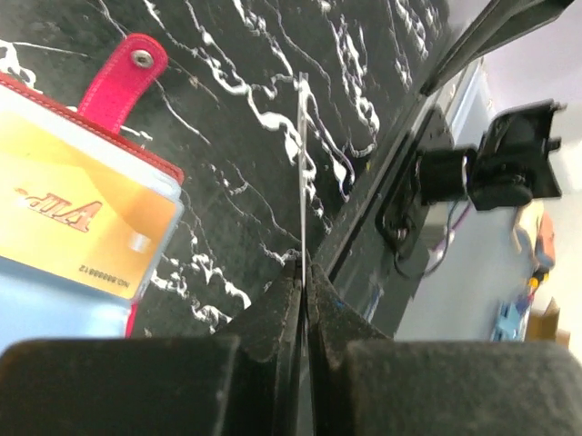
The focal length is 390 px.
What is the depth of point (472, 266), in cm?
58.8
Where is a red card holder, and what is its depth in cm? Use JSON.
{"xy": [135, 64], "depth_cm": 19.0}
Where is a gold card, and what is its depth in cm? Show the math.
Location: (36, 204)
Edges: (26, 263), (84, 153)
Span in the image = √((84 − 26)² + (263 − 153)²) = 124 px
Real span ≈ 5.3 cm
Depth = focal length × real span ÷ span in the image = 390 × 5.3 ÷ 124 = 16.7 cm
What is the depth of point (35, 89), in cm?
18.2
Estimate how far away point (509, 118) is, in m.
0.377
